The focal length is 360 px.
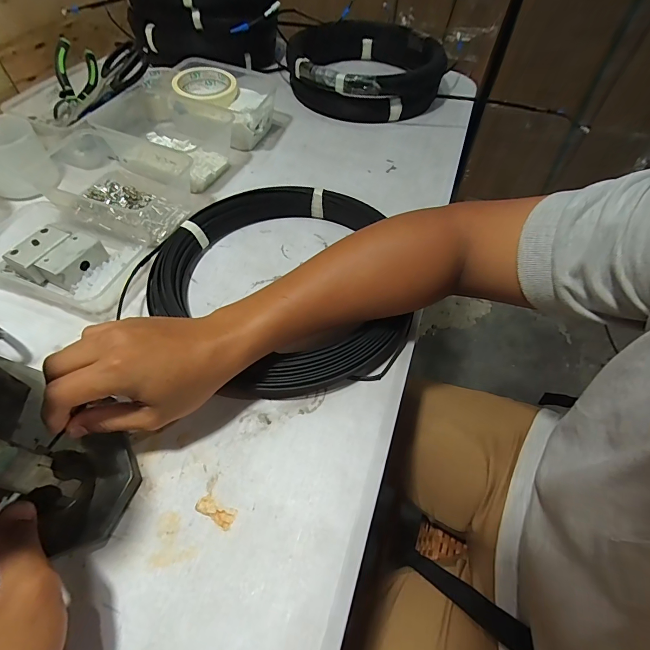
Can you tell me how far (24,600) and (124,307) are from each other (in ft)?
0.915

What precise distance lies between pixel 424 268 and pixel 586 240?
0.116 meters

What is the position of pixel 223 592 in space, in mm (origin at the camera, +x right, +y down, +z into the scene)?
(-73, 194, 262)

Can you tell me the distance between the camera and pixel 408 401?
1.710 ft

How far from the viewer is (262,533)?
284 millimetres

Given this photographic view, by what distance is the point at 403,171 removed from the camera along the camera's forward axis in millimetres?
572

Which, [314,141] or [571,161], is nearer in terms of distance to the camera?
[314,141]

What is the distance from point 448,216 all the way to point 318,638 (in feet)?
1.133

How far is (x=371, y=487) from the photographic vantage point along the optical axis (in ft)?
0.996

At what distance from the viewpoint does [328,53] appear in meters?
0.766

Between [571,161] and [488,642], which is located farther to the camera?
[571,161]

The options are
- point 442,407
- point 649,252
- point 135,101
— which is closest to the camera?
point 649,252

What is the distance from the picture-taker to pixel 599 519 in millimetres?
255

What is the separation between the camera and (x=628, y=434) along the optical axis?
9.42 inches

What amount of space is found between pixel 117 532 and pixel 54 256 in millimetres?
301

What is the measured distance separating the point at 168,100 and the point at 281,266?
0.347 meters

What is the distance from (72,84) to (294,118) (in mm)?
346

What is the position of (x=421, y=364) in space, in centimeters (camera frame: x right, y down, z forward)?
(33.7, 13.9, 125.7)

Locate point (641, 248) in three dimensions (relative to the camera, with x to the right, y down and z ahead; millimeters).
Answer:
(194, -47, 222)

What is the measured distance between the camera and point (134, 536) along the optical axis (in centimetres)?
28.2

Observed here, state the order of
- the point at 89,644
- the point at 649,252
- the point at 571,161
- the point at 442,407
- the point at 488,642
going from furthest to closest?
1. the point at 571,161
2. the point at 442,407
3. the point at 488,642
4. the point at 89,644
5. the point at 649,252

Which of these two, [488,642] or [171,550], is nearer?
[171,550]

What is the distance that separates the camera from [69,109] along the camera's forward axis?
0.546m
